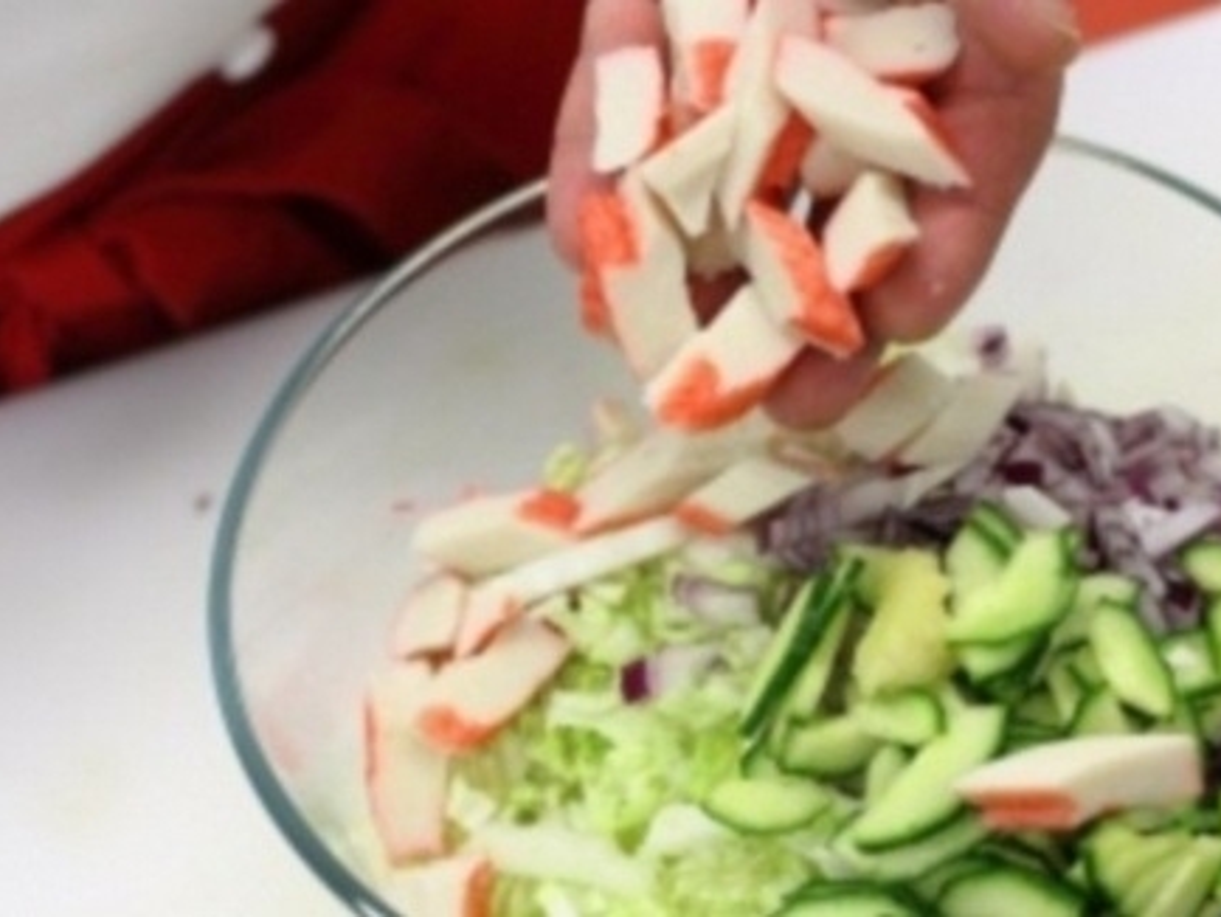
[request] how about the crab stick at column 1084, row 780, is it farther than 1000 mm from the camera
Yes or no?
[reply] no
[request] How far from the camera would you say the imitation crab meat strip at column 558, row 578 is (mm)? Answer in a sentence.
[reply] The camera depth at the imitation crab meat strip at column 558, row 578 is 860 mm.
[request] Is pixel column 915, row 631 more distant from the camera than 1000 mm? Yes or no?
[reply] no
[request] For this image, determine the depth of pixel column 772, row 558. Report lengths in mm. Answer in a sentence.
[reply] The camera is separated from pixel column 772, row 558 by 857 mm.
